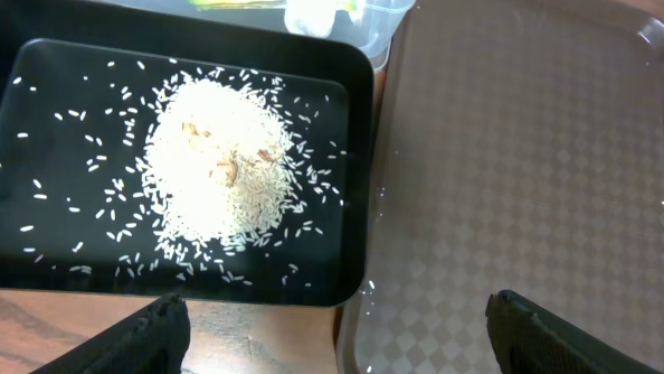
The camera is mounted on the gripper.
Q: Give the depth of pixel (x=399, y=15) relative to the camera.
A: 25.8 cm
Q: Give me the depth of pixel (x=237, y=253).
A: 26.0 cm
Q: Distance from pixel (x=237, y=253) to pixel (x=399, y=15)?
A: 20.6 cm
